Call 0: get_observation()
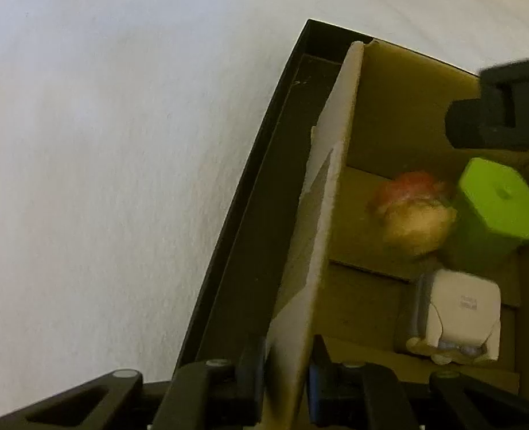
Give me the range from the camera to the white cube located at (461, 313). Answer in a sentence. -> In camera coordinates, the white cube located at (461, 313) has a depth of 18.0 cm.
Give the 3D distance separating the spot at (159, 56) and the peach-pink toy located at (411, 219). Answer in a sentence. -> In the real scene, the spot at (159, 56) and the peach-pink toy located at (411, 219) are separated by 23.0 cm, point to point.
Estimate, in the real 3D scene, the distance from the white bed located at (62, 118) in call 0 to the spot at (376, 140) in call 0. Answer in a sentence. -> Measured in 3D, the distance from the white bed located at (62, 118) in call 0 to the spot at (376, 140) in call 0 is 20.8 cm.
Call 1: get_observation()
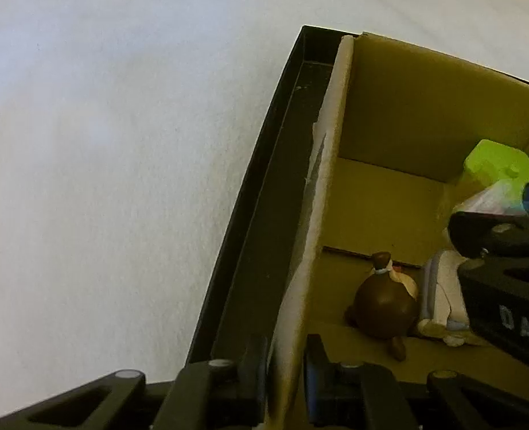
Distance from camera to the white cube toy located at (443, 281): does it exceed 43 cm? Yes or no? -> No.
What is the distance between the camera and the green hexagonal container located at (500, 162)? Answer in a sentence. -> Seen from the camera, the green hexagonal container located at (500, 162) lies at a depth of 21.2 cm.
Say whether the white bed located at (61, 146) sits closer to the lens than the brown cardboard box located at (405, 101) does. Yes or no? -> No.
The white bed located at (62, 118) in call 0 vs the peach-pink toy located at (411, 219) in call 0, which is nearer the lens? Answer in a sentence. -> Comparing the white bed located at (62, 118) in call 0 and the peach-pink toy located at (411, 219) in call 0, the smaller distance from the camera belongs to the peach-pink toy.
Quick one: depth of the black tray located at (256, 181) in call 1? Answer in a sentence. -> The black tray located at (256, 181) in call 1 sits 25.2 cm from the camera.
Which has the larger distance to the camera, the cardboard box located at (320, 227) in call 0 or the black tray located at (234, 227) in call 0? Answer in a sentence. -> In terms of distance to the camera, between the cardboard box located at (320, 227) in call 0 and the black tray located at (234, 227) in call 0 the larger belongs to the black tray.
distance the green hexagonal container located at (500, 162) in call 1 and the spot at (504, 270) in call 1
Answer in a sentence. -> The segment joining the green hexagonal container located at (500, 162) in call 1 and the spot at (504, 270) in call 1 has a length of 15.2 cm.
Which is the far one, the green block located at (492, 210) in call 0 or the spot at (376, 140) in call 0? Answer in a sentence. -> Measured from the camera, the farther of the green block located at (492, 210) in call 0 and the spot at (376, 140) in call 0 is the spot at (376, 140) in call 0.
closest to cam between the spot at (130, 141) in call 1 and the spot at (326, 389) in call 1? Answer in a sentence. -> Measured from the camera, the closer of the spot at (130, 141) in call 1 and the spot at (326, 389) in call 1 is the spot at (326, 389) in call 1.
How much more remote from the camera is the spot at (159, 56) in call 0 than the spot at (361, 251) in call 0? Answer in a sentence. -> The spot at (159, 56) in call 0 is more remote from the camera than the spot at (361, 251) in call 0 by 8.4 cm.
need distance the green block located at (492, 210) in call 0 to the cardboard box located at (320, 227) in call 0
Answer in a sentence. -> The cardboard box located at (320, 227) in call 0 lies at a distance from the green block located at (492, 210) in call 0 of about 11.9 cm.
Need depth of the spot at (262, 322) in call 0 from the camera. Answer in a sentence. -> The z-distance from the camera to the spot at (262, 322) in call 0 is 21.0 cm.
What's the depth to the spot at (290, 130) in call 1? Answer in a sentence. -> The estimated depth of the spot at (290, 130) in call 1 from the camera is 28.9 cm.
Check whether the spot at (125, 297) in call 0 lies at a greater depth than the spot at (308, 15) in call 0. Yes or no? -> No.
